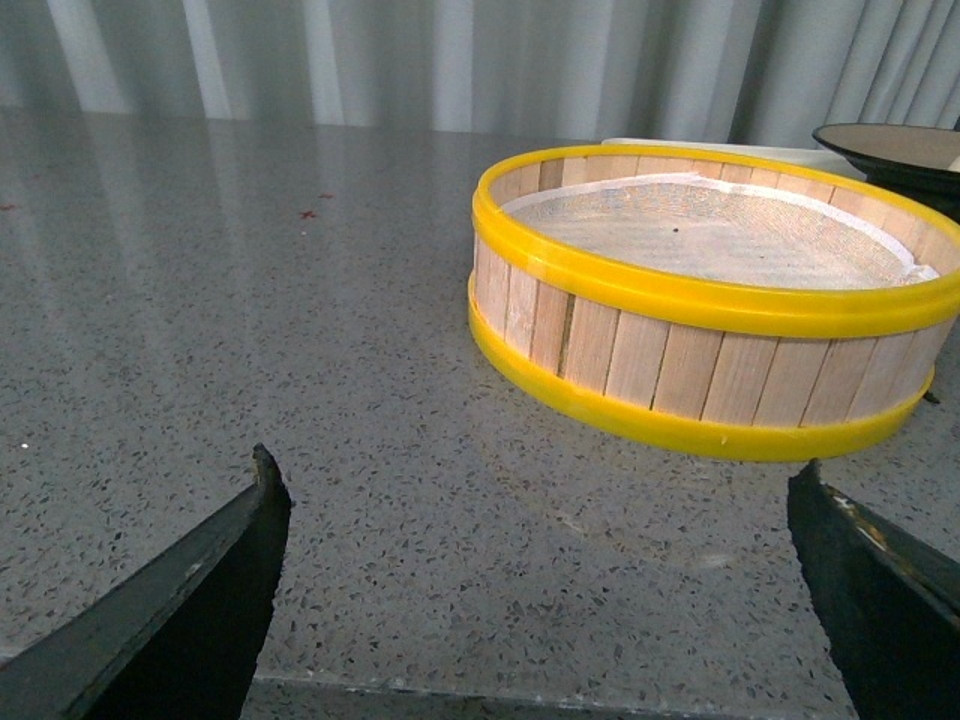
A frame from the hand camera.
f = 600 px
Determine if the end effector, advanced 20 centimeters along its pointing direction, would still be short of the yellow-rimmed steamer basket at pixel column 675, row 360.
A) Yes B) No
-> B
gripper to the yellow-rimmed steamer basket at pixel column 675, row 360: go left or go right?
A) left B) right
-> B
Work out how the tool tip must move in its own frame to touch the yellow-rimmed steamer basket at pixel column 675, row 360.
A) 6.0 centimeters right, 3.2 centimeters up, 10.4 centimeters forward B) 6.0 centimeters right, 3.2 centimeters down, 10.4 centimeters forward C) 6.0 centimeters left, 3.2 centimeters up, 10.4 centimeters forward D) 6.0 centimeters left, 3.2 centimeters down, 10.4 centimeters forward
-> B
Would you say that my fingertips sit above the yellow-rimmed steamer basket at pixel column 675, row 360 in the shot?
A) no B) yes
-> A
